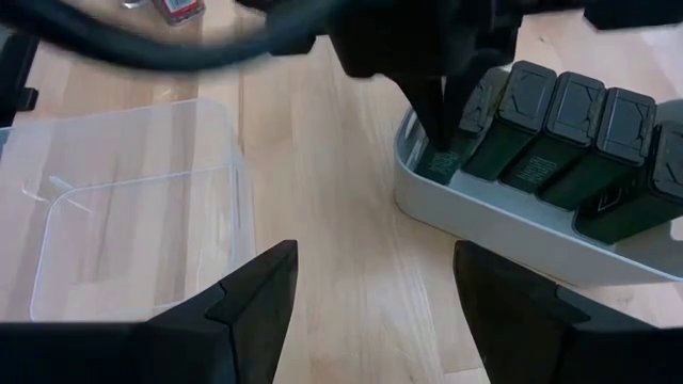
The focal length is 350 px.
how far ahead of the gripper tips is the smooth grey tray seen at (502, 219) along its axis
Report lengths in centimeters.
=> 10.2 cm
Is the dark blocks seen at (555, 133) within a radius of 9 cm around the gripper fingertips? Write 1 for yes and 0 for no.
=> 0
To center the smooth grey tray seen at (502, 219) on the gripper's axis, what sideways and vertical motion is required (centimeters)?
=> Right: 8.9 cm and down: 3.6 cm
